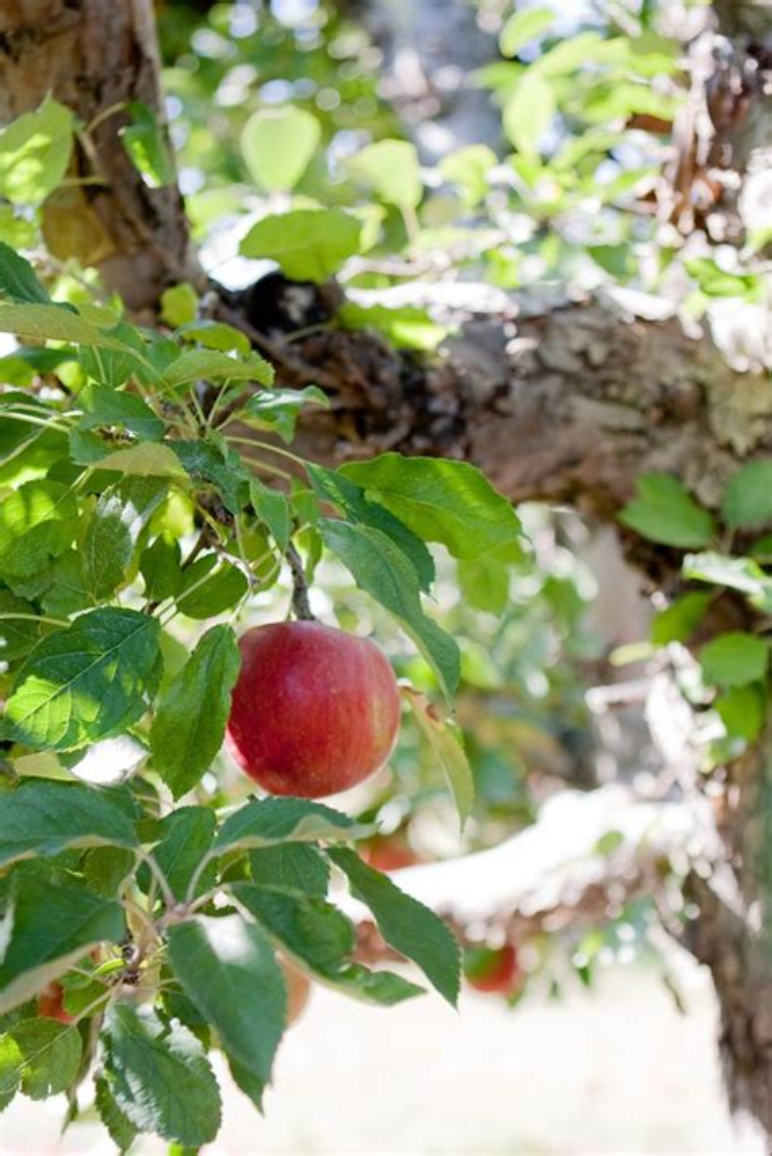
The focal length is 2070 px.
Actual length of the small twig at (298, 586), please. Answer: The true length of the small twig at (298, 586), not its pixel size, is 37 mm.
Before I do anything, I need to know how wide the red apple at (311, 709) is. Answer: Width-wise, the red apple at (311, 709) comes in at 78 mm.
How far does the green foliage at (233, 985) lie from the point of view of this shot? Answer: In this image, the depth of the green foliage at (233, 985) is roughly 699 mm.
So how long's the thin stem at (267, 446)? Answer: At full length, the thin stem at (267, 446) measures close to 37 mm.
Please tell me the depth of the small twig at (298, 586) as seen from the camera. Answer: The depth of the small twig at (298, 586) is 938 mm.
